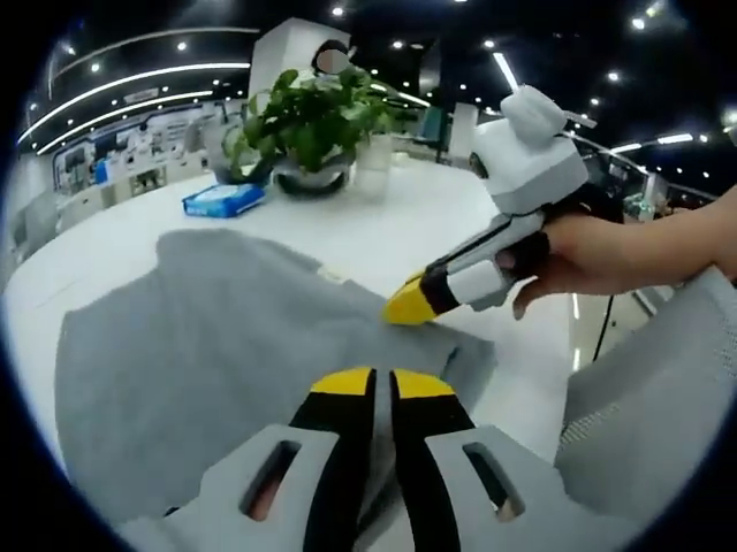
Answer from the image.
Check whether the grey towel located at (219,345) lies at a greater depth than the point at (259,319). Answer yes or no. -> No
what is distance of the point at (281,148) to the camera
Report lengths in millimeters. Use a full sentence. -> Along the camera's viewing axis, the point at (281,148) is 405mm out.
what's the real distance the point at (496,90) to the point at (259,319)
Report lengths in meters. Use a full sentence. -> Going straight from the point at (496,90) to the point at (259,319) covers 5.204m.
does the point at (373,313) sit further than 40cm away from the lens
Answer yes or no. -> No
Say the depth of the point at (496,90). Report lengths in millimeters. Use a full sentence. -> The distance between the lens and the point at (496,90) is 3325mm.
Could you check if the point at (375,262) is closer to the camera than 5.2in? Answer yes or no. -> No
